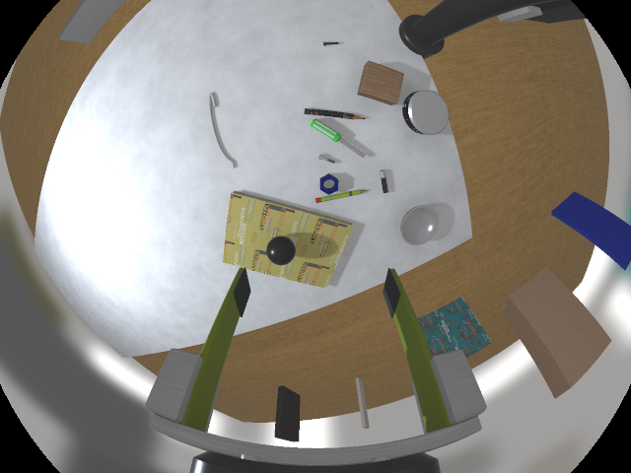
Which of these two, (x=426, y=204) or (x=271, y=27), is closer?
(x=271, y=27)

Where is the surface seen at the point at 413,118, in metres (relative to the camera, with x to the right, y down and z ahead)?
(0.166, -0.200, 0.304)

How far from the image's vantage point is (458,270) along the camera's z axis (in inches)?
62.71

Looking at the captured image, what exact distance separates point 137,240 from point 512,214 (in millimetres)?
2385

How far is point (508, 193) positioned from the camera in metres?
1.254

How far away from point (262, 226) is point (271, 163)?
12.4 centimetres

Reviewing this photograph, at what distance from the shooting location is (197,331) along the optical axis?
2.004 ft

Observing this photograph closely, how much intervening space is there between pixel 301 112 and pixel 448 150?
297mm

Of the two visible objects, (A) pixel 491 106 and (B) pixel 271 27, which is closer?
(B) pixel 271 27

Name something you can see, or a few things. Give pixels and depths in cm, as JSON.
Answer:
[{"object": "battery", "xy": [384, 181], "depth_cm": 38.3}, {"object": "pencil", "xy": [339, 195], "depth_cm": 39.7}, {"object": "screwdriver", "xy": [332, 135], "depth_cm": 33.7}, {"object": "bolt", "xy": [326, 159], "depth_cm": 36.6}, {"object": "book", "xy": [292, 222], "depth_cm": 41.5}, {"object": "ball", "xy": [281, 250], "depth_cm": 38.3}]

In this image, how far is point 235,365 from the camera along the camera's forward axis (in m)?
2.244

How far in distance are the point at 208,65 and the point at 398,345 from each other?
260.4 centimetres

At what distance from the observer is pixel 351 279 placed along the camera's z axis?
0.503 m

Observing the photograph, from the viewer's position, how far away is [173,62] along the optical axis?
26.0cm

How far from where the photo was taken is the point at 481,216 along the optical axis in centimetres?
135.1

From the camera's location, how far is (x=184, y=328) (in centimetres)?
60.8

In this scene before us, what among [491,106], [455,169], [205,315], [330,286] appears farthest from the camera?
[491,106]

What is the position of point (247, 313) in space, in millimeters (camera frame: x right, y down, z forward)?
(-188, 216, 558)
